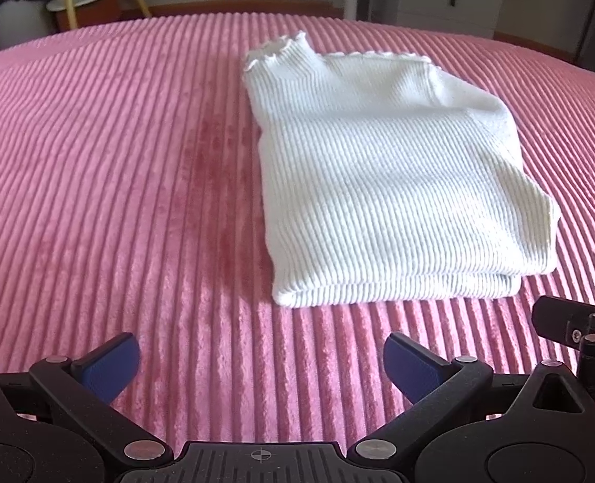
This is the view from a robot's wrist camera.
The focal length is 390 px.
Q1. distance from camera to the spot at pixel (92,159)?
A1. 34.2 centimetres

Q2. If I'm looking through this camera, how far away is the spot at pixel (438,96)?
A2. 34.0 centimetres

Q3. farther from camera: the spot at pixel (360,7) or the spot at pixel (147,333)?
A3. The spot at pixel (360,7)

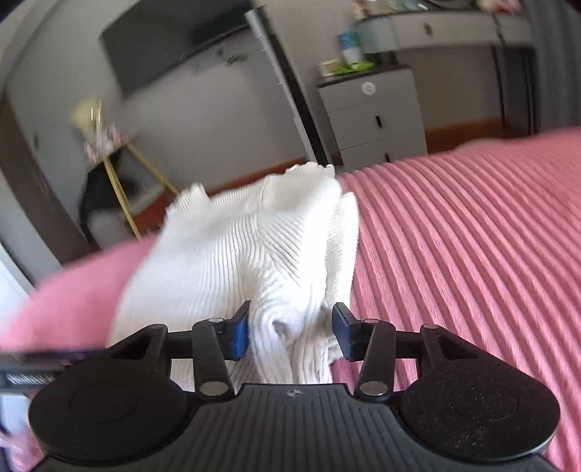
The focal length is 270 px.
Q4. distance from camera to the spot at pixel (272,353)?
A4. 11.5 centimetres

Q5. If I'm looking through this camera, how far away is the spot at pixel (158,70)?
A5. 121.3 centimetres

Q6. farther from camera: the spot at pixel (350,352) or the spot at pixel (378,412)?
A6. The spot at pixel (350,352)

